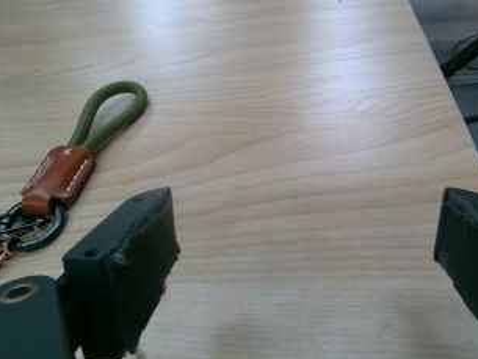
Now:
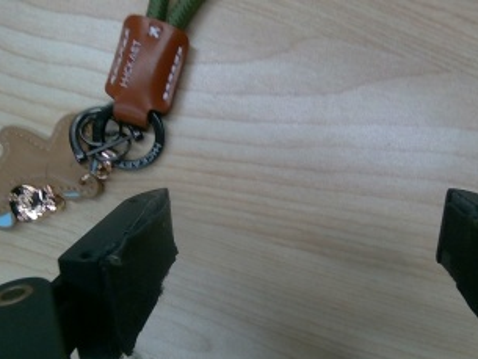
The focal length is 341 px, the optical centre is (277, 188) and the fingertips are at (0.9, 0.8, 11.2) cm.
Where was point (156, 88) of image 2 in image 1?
[62, 184]
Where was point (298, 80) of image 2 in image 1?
[177, 163]
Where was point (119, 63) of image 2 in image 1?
[38, 175]
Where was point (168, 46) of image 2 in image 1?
[76, 158]
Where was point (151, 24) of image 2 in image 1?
[66, 148]
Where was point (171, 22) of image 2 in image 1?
[82, 148]
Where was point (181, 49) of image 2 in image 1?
[87, 161]
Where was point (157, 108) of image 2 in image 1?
[60, 196]
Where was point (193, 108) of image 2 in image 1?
[93, 198]
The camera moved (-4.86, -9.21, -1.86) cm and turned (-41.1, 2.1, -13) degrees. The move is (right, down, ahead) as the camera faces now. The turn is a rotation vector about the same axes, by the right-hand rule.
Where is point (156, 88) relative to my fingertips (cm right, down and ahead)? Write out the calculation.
In image 1: (62, 184)
Lens distortion: small
With the camera's turn undone = (62, 184) rotated by (41.1, -2.1, 13) degrees = (-9, -208)
Shift in y = -208 - 88 = -296 px
Pixels from centre = -208 - 188 = -396 px
Depth = (focal length · move down - pixels from centre · move ahead) / shift = (341 · (-9.21) - (-396) · (-1.86)) / (-296) = (-3140.61 - 736.56) / (-296) = -3877.17 / (-296) = 13.1 cm
Right of the camera = (x - centre x) · depth / focal length = (156 - 277) · 13.1 / 341 = -4.6 cm
Down from the camera = (y - centre y) · depth / focal length = (88 - 188) · 13.1 / 341 = -3.8 cm
From the fingertips = (right, down, depth) - fingertips = (-4.6, -3.8, 13.1) - (0.9, 0.8, 11.2) = (-5.5, -4.6, 1.9) cm
Between the fingers? no
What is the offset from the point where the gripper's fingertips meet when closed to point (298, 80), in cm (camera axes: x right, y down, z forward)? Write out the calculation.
In image 1: (177, 163)
Lens distortion: small
With the camera's turn undone = (177, 163) rotated by (41.1, -2.1, 13) degrees = (163, -199)
Shift in y = -199 - 80 = -279 px
Pixels from centre = -199 - 188 = -387 px
Depth = (focal length · move down - pixels from centre · move ahead) / shift = (341 · (-9.21) - (-387) · (-1.86)) / (-279) = (-3140.61 - 719.82) / (-279) = -3860.43 / (-279) = 13.8 cm
Right of the camera = (x - centre x) · depth / focal length = (298 - 277) · 13.8 / 341 = 0.8 cm
Down from the camera = (y - centre y) · depth / focal length = (80 - 188) · 13.8 / 341 = -4.4 cm
From the fingertips = (right, down, depth) - fingertips = (0.8, -4.4, 13.8) - (0.9, 0.8, 11.2) = (-0.1, -5.2, 2.6) cm
Between the fingers? no
